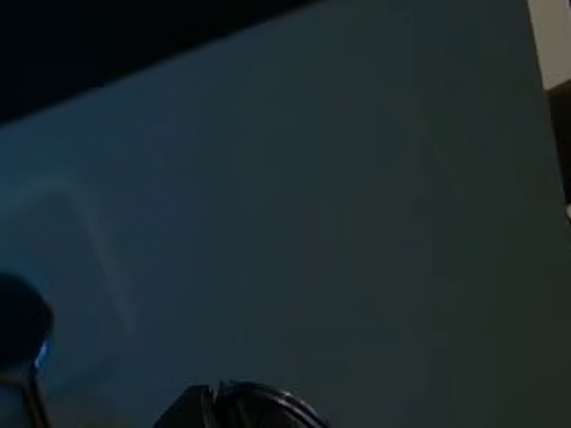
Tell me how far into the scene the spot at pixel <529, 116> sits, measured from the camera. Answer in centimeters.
It's 23.6 centimeters away.

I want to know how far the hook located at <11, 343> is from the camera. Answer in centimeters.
The camera is 14.1 centimeters from the hook located at <11, 343>.

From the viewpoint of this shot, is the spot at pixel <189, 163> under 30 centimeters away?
yes

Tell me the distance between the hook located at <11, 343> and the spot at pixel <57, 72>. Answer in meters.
About 0.053 meters.

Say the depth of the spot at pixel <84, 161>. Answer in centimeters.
15.8 centimeters from the camera.

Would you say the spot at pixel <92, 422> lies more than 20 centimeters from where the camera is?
no

